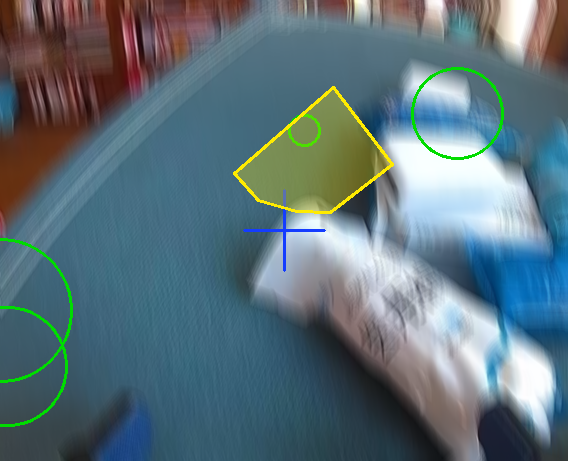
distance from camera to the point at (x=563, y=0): 54 cm.
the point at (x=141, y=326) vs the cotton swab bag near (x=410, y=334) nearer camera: The cotton swab bag near (x=410, y=334).
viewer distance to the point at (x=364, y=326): 13 cm.
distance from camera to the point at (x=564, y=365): 15 cm.
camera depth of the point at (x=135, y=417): 9 cm.
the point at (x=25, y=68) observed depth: 162 cm.
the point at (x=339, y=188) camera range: 23 cm.
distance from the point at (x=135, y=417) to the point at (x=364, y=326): 8 cm.
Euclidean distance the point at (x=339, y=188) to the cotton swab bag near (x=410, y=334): 13 cm.
